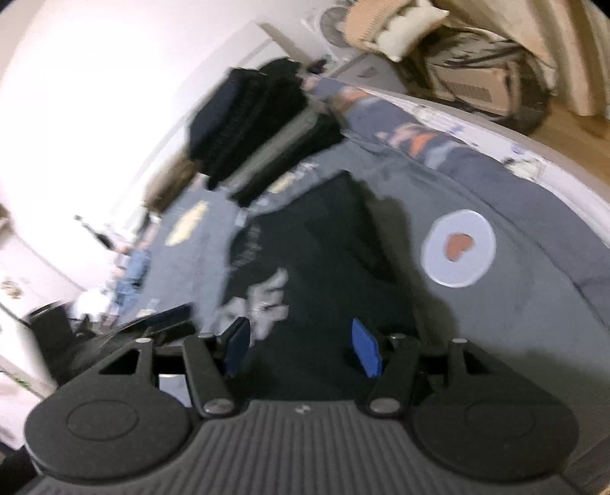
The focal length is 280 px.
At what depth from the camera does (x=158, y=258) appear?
981mm

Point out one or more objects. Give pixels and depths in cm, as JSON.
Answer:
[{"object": "bedspread", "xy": [534, 213], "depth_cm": 15.7}]

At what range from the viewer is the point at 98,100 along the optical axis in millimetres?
1361

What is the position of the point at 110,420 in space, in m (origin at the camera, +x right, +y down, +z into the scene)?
(-0.041, 0.035, 0.042)

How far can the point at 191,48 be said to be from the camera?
1297mm

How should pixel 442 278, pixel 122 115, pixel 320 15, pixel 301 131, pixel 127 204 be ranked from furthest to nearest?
pixel 127 204 → pixel 122 115 → pixel 320 15 → pixel 301 131 → pixel 442 278

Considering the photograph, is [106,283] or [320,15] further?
[106,283]

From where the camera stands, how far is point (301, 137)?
0.502 meters

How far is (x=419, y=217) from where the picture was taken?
0.245m

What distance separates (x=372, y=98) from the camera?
19.76 inches

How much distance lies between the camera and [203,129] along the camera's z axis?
492mm

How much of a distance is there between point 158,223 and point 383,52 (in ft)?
4.848

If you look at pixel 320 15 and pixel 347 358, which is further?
pixel 320 15

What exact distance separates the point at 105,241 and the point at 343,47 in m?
2.303

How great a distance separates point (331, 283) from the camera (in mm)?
223

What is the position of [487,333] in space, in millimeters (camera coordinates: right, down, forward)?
(116, 49, 144)

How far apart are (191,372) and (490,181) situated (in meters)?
0.255

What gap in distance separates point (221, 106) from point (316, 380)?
49.6 centimetres
